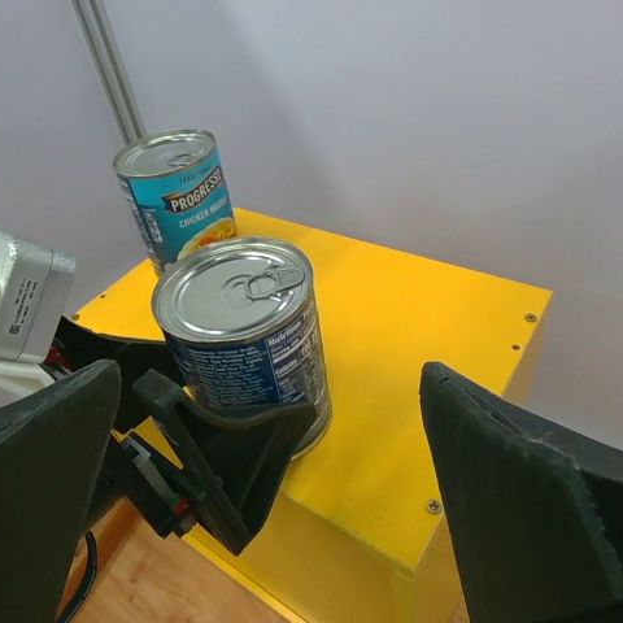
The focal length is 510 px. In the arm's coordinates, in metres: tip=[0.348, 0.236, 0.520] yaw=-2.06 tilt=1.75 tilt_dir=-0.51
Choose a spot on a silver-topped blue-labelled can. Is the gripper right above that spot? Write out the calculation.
Silver-topped blue-labelled can: pixel (173, 184)
Where the gripper would land: (320, 591)
Gap right in the image ≈ -0.091 m
Gap up in the image ≈ 0.253 m
Image right, in the arm's axes = (cos(yaw), sin(yaw)) = (cos(-2.06), sin(-2.06)) = (-0.470, -0.883)
Image up, in the arm's axes = (-sin(yaw), cos(yaw)) = (0.883, -0.470)
Move = gap right × image right + gap up × image up = -0.091 × (-0.470, -0.883) + 0.253 × (0.883, -0.470) = (0.266, -0.039) m
Goal = tip + move = (0.348, 0.236) + (0.266, -0.039) = (0.614, 0.197) m
Length of the move = √(0.266² + (-0.039)²) = 0.269 m
Lined up (within 0.02 m)? 0.269 ≥ 0.02, so no
